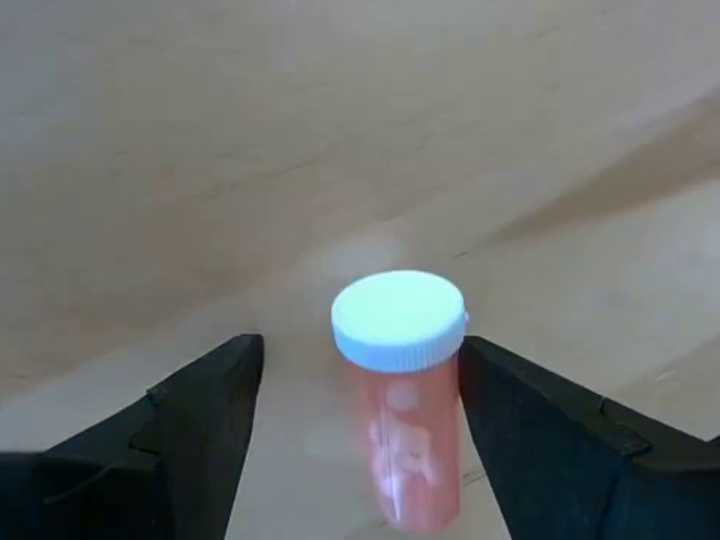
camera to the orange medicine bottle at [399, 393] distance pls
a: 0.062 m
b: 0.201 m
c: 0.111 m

c

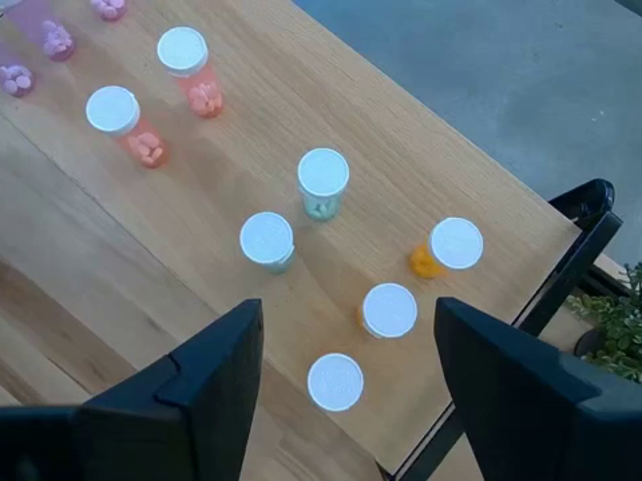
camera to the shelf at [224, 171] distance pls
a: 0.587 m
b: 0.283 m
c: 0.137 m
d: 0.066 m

b

